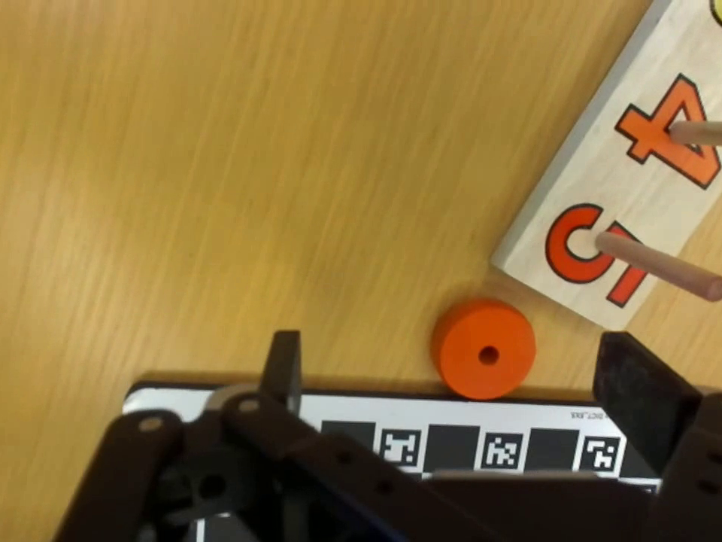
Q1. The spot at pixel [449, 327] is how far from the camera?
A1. 192 millimetres

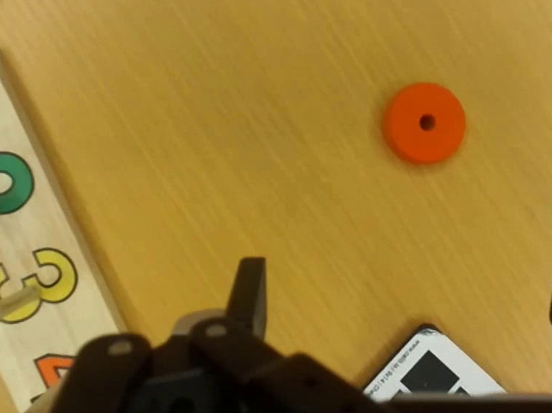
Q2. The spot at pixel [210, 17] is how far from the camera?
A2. 245 millimetres

